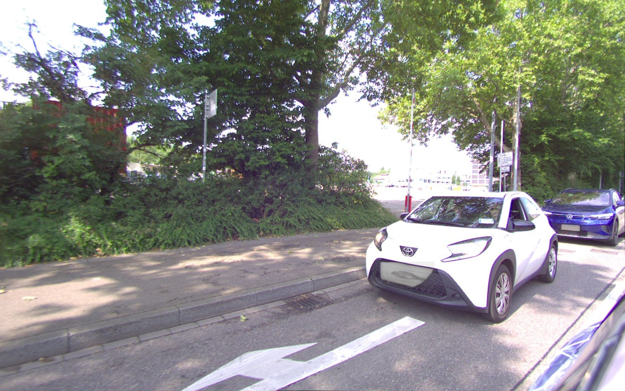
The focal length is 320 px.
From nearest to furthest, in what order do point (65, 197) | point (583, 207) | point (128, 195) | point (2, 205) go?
point (2, 205) → point (65, 197) → point (128, 195) → point (583, 207)

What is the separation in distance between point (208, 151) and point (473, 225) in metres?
6.59

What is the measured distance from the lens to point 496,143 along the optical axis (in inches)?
996

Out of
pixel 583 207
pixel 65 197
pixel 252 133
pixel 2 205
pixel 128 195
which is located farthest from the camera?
pixel 583 207

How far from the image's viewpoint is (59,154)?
5.91 m

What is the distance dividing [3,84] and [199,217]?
411cm

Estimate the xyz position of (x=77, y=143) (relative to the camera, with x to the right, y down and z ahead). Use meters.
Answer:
(-4.53, -0.91, 6.33)

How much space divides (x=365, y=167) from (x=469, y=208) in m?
5.98

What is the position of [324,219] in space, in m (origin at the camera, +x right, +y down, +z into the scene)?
(0.47, 0.78, 9.45)

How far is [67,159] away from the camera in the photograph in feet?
20.5

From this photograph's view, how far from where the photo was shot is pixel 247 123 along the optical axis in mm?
8441

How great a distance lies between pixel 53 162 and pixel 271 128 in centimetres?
562

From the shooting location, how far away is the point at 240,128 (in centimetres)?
853

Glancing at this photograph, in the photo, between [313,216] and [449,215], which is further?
[313,216]

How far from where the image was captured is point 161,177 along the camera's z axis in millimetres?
7182

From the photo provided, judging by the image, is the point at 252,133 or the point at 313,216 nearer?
the point at 252,133

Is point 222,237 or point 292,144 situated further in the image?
point 292,144

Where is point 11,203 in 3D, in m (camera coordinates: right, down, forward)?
(-5.20, 0.19, 5.66)

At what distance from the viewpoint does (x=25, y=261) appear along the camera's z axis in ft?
16.8

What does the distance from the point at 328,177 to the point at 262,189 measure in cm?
262

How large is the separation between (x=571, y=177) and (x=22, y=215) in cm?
3720

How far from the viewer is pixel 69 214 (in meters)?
5.88

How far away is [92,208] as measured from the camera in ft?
20.6
